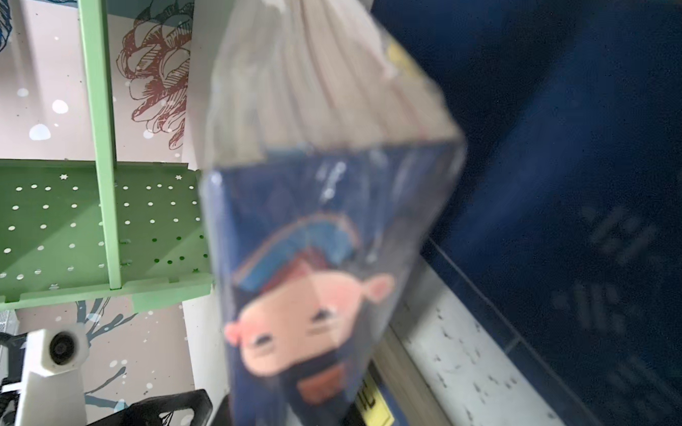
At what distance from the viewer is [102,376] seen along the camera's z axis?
633 mm

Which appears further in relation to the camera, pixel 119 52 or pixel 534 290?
pixel 119 52

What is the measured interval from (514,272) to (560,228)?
1.7cm

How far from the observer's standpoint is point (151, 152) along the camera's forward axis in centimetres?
62.9

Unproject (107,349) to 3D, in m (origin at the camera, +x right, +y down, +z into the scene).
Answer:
(-0.502, 0.276, 0.666)

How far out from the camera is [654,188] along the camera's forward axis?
0.258 feet

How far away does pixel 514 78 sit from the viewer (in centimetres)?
9.9

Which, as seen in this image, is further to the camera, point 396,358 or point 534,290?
point 396,358

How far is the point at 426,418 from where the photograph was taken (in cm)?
13.5

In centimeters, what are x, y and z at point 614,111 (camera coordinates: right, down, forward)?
(5.6, -2.0, 8.2)

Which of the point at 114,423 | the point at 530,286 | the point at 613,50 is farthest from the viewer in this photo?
the point at 114,423

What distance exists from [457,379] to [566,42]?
10.4 cm

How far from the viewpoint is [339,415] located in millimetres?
78

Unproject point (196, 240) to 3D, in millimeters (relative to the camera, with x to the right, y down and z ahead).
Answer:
(-194, 35, 432)

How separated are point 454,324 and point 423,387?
0.103ft

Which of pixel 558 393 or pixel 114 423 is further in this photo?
pixel 114 423

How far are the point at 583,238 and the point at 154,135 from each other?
679mm

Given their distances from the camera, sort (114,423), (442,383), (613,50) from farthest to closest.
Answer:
(114,423) > (442,383) > (613,50)

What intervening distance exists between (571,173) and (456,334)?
6.6 centimetres

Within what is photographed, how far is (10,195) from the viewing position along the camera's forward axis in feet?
1.171

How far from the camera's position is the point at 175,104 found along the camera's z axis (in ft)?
1.921

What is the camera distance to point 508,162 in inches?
4.04
